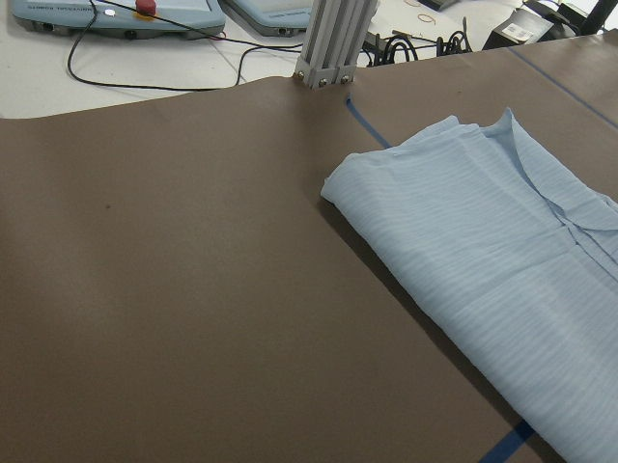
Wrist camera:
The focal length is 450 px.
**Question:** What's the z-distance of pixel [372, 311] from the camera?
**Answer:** approximately 330 mm

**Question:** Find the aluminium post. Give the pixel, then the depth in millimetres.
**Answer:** [334, 38], 464 mm

